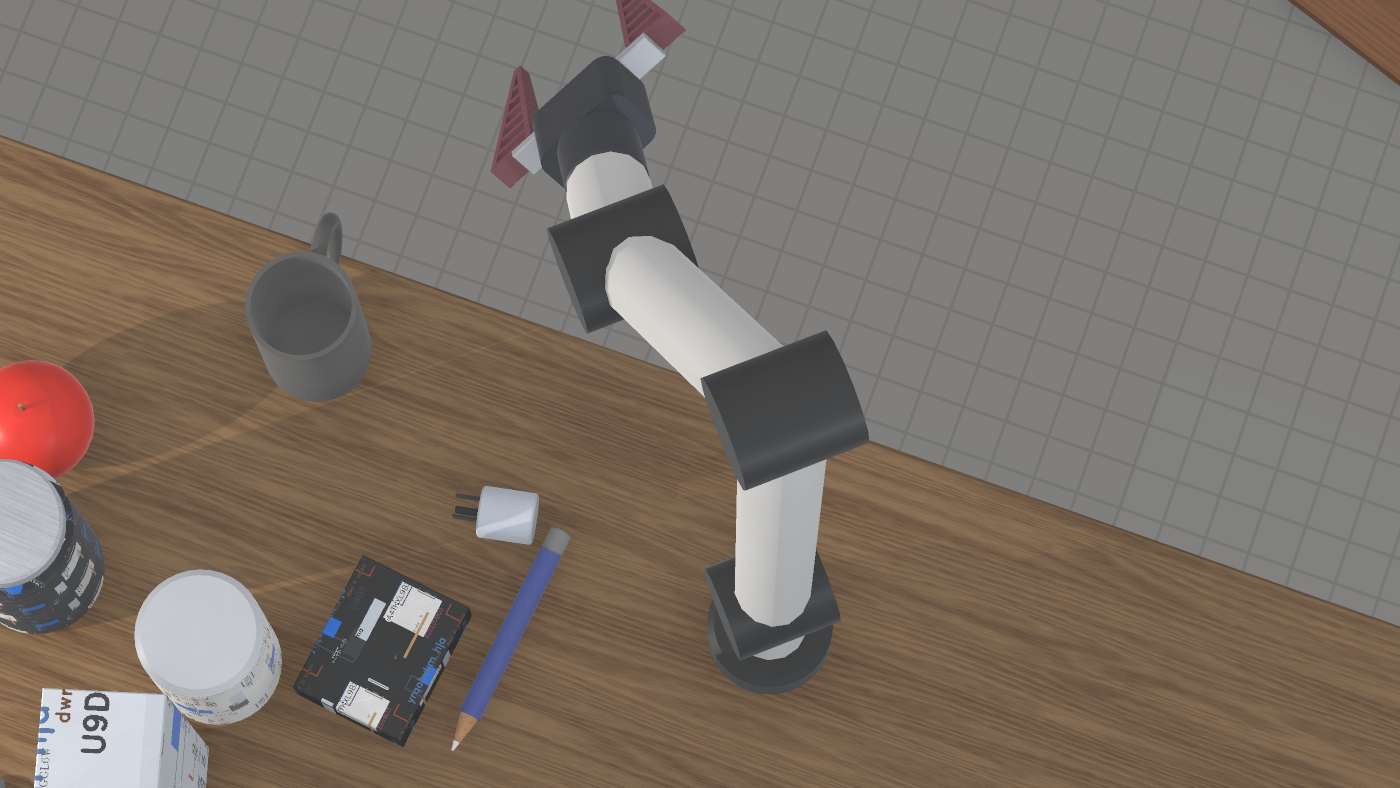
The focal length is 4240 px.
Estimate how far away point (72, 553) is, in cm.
241.6
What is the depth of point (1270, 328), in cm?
340.0
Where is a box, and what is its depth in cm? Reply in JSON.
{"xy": [382, 651], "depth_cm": 249.3}
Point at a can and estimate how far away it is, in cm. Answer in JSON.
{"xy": [208, 646], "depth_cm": 241.2}
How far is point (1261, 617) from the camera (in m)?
2.525
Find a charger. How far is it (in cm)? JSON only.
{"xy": [502, 514], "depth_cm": 250.9}
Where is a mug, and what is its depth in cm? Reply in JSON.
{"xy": [310, 319], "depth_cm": 256.5}
